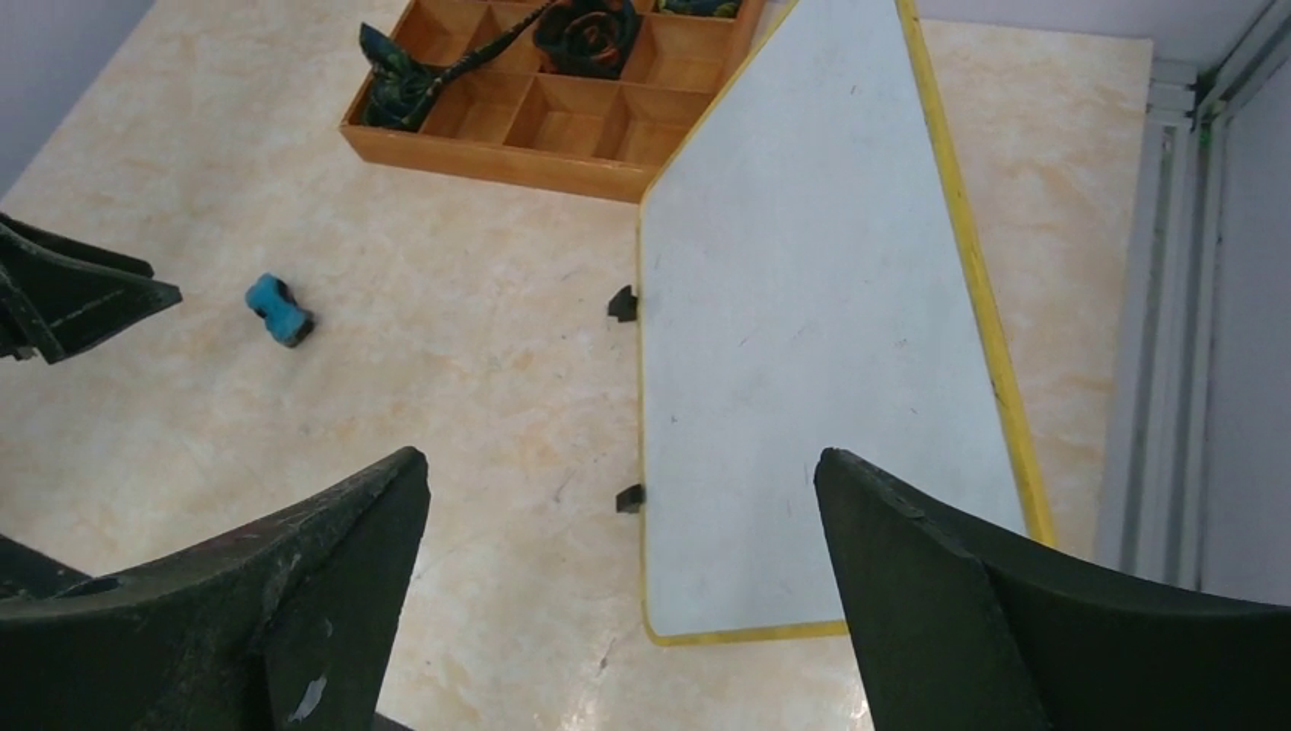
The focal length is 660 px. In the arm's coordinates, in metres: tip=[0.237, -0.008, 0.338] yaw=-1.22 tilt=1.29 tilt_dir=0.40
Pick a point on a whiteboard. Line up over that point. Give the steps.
Whiteboard: at (813, 343)
Spot straight below the gripper: (707, 580)
Error right in the picture ≈ 0.061 m
Error up in the picture ≈ 0.099 m
Picture right, in the arm's axes = (cos(yaw), sin(yaw)) = (cos(-1.22), sin(-1.22)) = (0.344, -0.939)
Picture up, in the arm's axes = (-sin(yaw), cos(yaw)) = (0.939, 0.344)
Move = error right × picture right + error up × picture up = 0.061 × (0.344, -0.939) + 0.099 × (0.939, 0.344) = (0.114, -0.023) m
Goal = tip + move = (0.237, -0.008) + (0.114, -0.023) = (0.351, -0.031) m
Length of the move = √(0.114² + (-0.023)²) = 0.116 m
Lined up already (within 0.02 m)? 0.116 ≥ 0.02, so no
